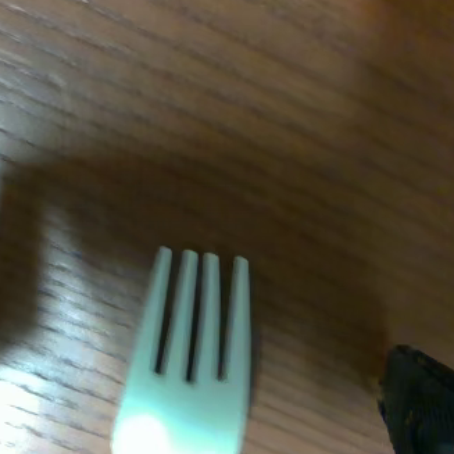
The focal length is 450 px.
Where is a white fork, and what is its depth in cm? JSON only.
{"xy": [181, 418], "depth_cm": 9.0}
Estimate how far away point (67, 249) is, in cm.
9.0
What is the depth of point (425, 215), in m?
0.088
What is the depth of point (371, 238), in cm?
9.0
